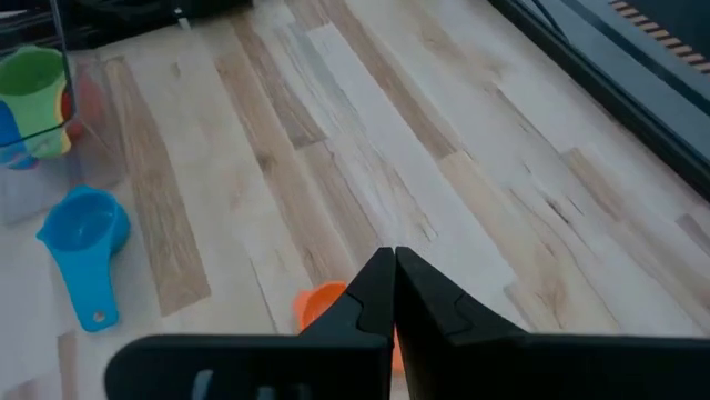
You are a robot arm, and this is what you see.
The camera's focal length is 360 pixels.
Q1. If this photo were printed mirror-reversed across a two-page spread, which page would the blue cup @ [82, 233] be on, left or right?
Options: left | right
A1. right

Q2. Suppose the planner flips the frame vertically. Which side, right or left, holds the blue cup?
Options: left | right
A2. left

